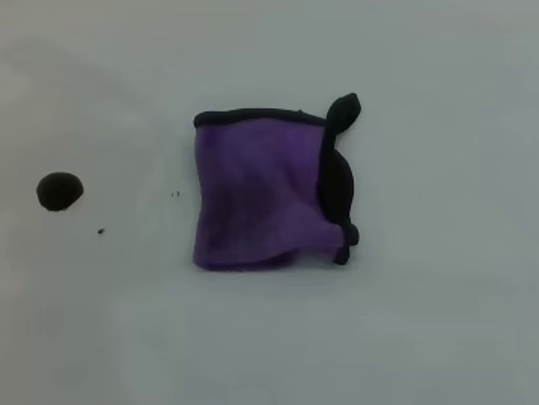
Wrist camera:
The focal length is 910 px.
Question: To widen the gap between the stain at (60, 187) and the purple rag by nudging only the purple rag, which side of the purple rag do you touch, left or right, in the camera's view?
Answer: Left.

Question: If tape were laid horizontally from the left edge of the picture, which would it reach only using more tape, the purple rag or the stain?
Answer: The purple rag.

